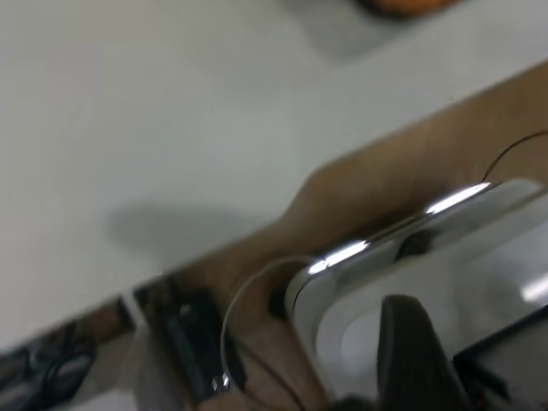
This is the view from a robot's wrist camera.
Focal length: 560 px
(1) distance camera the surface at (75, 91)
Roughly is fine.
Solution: 43 centimetres
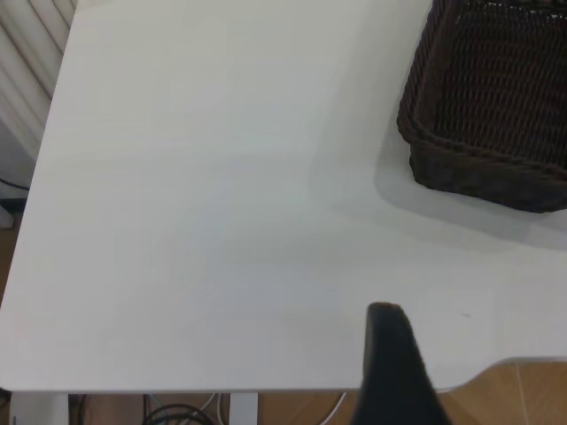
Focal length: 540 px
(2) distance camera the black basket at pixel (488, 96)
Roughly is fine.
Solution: 56 centimetres
